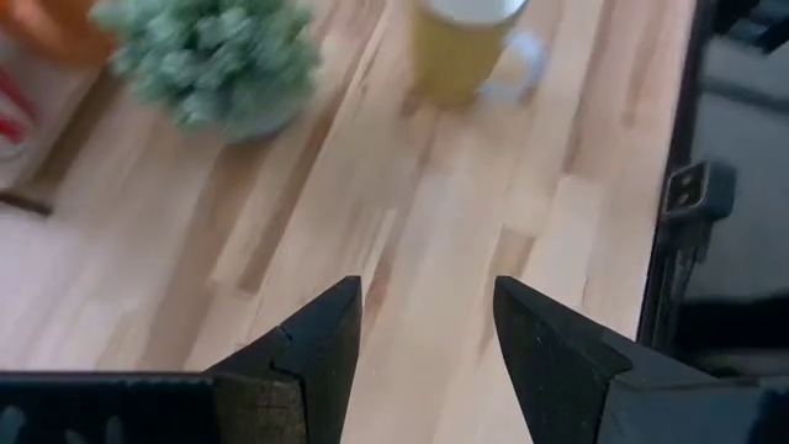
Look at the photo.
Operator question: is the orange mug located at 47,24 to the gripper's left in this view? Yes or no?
Yes
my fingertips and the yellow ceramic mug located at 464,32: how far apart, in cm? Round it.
24
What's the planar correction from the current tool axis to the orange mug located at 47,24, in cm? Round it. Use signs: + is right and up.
(-25, 9)
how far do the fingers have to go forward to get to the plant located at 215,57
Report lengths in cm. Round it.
20
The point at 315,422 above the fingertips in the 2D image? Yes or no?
No
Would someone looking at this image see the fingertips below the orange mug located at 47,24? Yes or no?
Yes
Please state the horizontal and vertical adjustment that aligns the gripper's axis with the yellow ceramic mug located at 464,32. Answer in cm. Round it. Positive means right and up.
(4, 9)
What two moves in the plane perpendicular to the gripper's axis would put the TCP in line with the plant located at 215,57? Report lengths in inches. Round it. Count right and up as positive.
(-5, 3)
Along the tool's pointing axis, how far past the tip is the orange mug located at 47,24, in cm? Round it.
20
